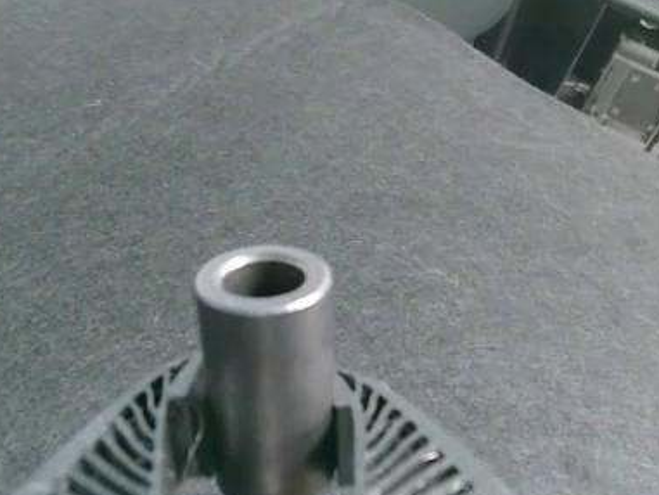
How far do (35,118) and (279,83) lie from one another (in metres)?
0.11

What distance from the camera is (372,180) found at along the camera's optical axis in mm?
333

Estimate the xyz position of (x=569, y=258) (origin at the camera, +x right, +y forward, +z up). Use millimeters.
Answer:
(100, 330, -5)

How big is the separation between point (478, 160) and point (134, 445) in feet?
0.94

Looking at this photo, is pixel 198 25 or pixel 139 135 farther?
pixel 198 25

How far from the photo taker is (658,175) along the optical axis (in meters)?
0.39

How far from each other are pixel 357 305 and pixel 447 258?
4.9cm

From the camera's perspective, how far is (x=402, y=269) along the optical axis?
30.1cm

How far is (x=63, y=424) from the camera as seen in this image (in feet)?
0.73

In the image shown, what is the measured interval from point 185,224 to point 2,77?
10.7 cm

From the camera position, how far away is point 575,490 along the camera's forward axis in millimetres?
254

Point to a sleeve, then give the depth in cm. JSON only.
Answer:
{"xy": [260, 350], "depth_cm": 10.4}

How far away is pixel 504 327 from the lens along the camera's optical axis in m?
0.29

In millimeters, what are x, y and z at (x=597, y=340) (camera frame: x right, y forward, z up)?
(101, 302, -35)

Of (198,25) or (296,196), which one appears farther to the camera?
(198,25)

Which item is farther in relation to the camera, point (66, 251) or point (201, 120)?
point (201, 120)

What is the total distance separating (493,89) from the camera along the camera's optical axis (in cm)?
40.9

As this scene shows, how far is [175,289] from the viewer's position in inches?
10.56
